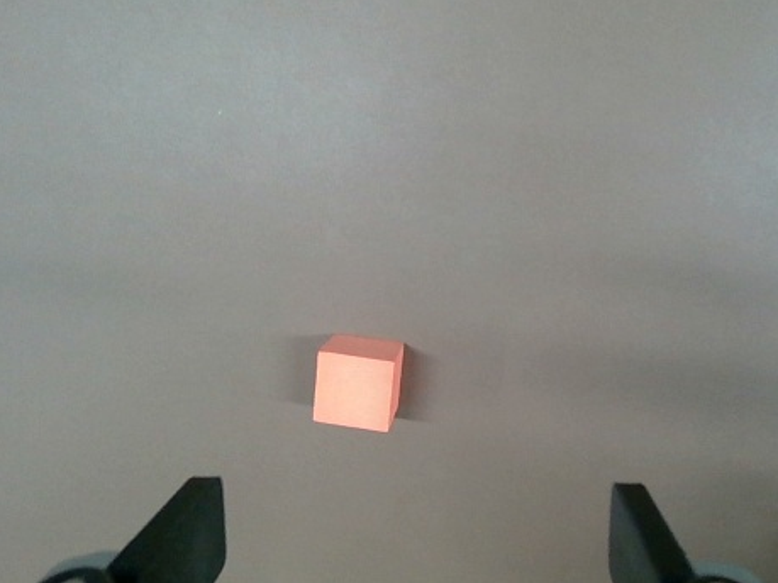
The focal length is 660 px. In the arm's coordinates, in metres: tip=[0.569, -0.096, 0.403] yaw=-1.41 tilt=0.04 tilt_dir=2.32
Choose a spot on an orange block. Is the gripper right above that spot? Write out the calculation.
Orange block: at (358, 372)
Going straight down, the gripper lands at: (465, 286)
Offset right in the picture ≈ -0.085 m
Offset up in the picture ≈ -0.058 m
Picture right, in the arm's axes = (cos(yaw), sin(yaw)) = (cos(-1.41), sin(-1.41)) = (0.160, -0.987)
Picture up, in the arm's axes = (-sin(yaw), cos(yaw)) = (0.987, 0.160)
Move = offset right × picture right + offset up × picture up = -0.085 × (0.160, -0.987) + (-0.058) × (0.987, 0.160) = (-0.071, 0.075) m
Target = tip + move = (0.569, -0.096) + (-0.071, 0.075) = (0.498, -0.021) m
Distance to move = √((-0.071)² + 0.075²) = 0.103 m
Lined up (within 0.02 m)? 0.103 ≥ 0.02, so no
